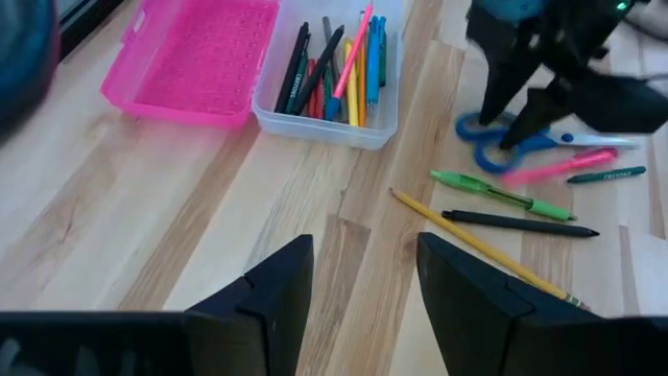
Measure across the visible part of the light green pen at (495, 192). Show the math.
Real size: about 14.0 cm
Edges: (431, 172), (576, 218)
Size in pixels = sqrt((576 - 431)^2 + (218 - 172)^2) = 152 px
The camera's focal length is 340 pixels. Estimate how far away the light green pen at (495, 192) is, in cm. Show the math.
Depth = focal length * real size / size in pixels = 340 * 14.0 / 152 = 31.3 cm
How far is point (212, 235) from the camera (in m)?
0.281
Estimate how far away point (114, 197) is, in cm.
28.8
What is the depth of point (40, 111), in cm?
32.0
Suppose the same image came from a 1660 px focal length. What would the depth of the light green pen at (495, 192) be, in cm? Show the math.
Depth = focal length * real size / size in pixels = 1660 * 14.0 / 152 = 152.9 cm
